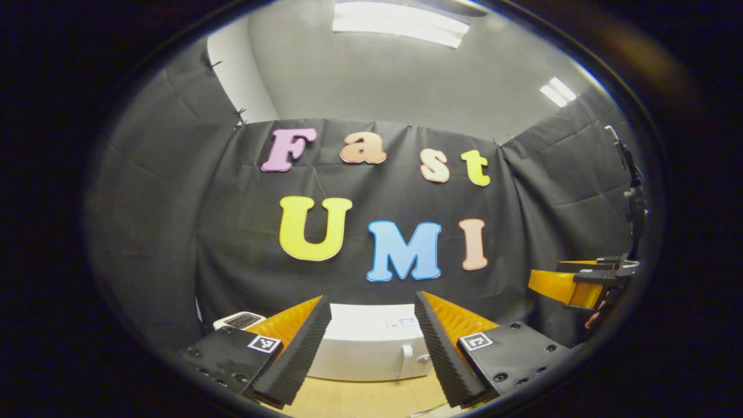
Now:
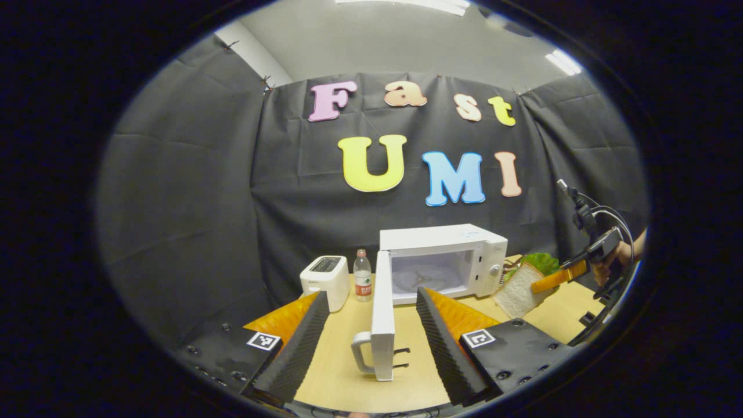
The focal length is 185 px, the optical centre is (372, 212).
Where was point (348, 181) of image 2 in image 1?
[283, 245]
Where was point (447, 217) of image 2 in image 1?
[391, 294]
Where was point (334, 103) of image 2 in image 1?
[289, 153]
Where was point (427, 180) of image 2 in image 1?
[371, 254]
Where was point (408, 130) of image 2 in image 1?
[359, 193]
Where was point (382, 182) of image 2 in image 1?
[317, 251]
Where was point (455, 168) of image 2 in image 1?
[406, 241]
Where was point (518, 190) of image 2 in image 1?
[483, 262]
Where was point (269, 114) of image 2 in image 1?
[230, 154]
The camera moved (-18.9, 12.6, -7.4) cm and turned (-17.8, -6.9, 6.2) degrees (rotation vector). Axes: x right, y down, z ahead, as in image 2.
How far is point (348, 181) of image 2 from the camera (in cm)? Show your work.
In image 1: (283, 245)
Lens distortion: too large to triangulate
Depth ~ 89.3 cm
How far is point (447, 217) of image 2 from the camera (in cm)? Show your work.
In image 1: (391, 294)
Lens distortion: too large to triangulate
Depth ~ 93.2 cm
